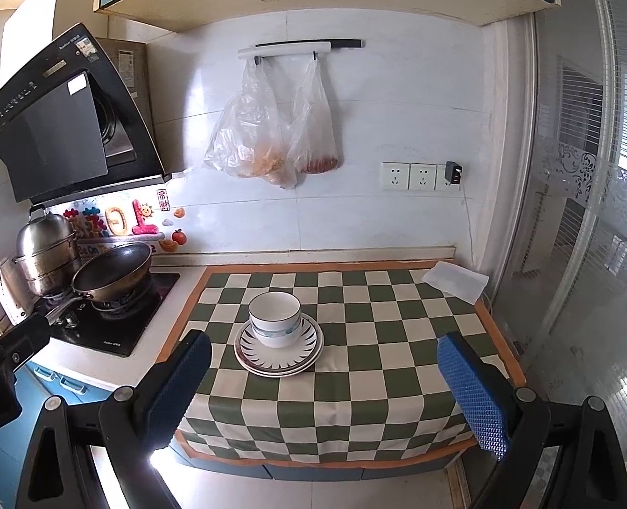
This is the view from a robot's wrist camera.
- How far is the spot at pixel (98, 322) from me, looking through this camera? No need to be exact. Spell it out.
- Seventy-four centimetres
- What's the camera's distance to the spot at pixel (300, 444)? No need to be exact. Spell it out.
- Fifty-eight centimetres
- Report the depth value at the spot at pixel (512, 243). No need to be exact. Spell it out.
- Seventy-two centimetres
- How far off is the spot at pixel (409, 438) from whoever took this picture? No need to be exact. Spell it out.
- Fifty-seven centimetres
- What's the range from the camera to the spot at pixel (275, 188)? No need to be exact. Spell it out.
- Eighty-nine centimetres
